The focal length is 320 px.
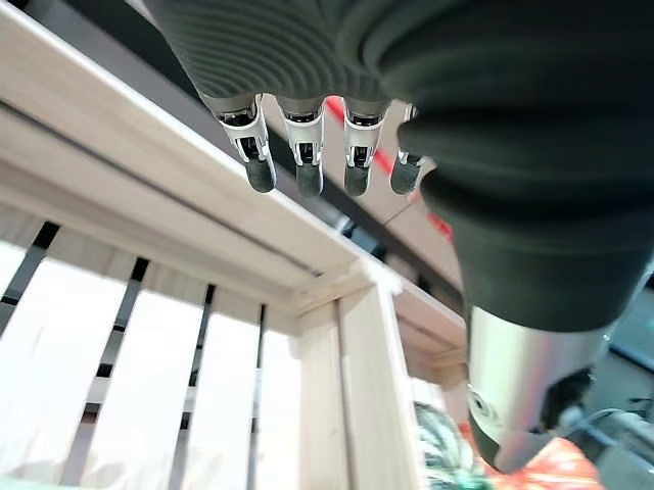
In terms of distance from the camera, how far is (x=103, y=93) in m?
0.234

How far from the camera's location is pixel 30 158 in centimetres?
27.2

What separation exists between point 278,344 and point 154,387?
160mm

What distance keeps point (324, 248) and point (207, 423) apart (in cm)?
22.3

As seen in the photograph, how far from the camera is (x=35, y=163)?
0.902ft

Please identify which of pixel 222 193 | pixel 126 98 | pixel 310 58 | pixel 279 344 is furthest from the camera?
pixel 279 344

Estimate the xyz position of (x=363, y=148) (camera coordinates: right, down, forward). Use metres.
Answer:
(0.015, -0.060, 0.166)

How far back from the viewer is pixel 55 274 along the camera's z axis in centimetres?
26.6

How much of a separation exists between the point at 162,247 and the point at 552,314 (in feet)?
1.202

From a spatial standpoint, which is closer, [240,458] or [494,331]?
[494,331]

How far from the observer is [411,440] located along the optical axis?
12.19 inches

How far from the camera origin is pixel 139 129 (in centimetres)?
26.1

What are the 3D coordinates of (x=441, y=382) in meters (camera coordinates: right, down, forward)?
(0.243, 0.267, 0.724)

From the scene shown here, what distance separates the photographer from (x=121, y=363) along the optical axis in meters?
0.278

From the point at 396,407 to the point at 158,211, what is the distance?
0.322m

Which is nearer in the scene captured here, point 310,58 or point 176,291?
point 310,58

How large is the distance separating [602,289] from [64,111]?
345 mm

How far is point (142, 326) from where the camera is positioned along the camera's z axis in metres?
0.304

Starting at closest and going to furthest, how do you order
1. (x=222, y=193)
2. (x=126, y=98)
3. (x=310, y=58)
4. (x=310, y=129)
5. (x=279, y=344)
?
(x=310, y=58)
(x=310, y=129)
(x=126, y=98)
(x=222, y=193)
(x=279, y=344)

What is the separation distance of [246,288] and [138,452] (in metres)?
0.199

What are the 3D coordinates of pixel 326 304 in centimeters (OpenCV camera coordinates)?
(-1.1, 5.9, 46.1)

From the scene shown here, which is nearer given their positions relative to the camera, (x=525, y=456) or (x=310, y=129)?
(x=525, y=456)

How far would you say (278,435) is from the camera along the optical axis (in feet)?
1.225
